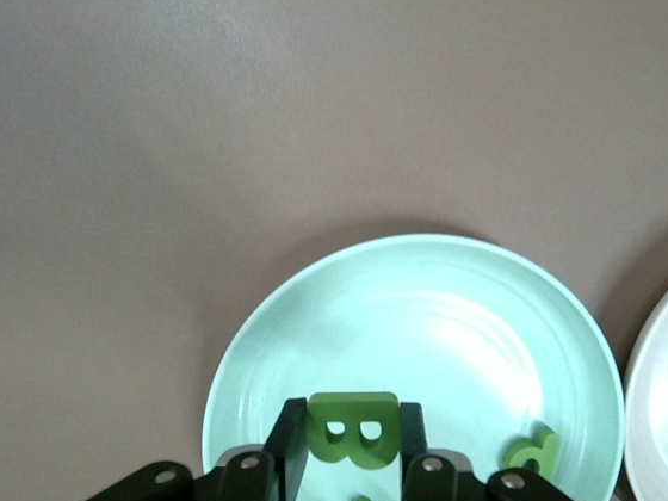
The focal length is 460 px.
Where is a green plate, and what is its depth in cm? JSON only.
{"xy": [451, 323], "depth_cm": 23.0}
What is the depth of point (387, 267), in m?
0.213
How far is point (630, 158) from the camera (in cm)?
23.3
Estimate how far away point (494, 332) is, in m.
0.231
